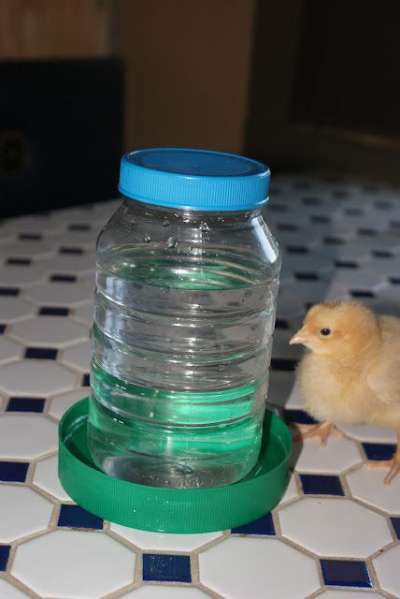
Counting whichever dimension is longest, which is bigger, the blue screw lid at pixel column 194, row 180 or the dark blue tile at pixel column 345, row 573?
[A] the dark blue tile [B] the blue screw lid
[B]
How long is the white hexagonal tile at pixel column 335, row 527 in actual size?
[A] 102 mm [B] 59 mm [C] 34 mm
[B]
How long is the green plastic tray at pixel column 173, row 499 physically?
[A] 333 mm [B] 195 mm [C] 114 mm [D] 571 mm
[C]
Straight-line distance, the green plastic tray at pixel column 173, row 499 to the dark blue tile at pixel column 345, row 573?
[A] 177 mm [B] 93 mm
[B]
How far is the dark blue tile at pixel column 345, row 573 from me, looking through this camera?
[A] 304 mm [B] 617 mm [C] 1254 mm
[B]
